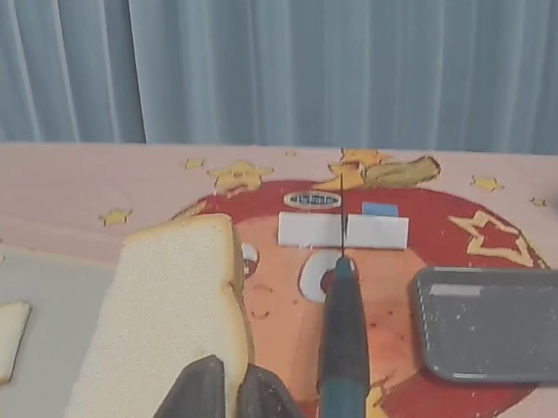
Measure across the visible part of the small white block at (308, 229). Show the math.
Physical size ≈ 5.7 cm
Edges: (277, 229), (340, 229)
Size in pixels = 340 − 277 = 63 px
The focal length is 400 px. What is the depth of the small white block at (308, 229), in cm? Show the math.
Distance from the camera = focal length × physical size / size in pixels = 400 × 5.7 / 63 = 36.2 cm
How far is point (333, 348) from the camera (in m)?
0.176
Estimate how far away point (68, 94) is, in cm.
121.4
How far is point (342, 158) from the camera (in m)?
0.536
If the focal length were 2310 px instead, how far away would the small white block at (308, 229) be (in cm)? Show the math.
Distance from the camera = focal length × physical size / size in pixels = 2310 × 5.7 / 63 = 209.0 cm
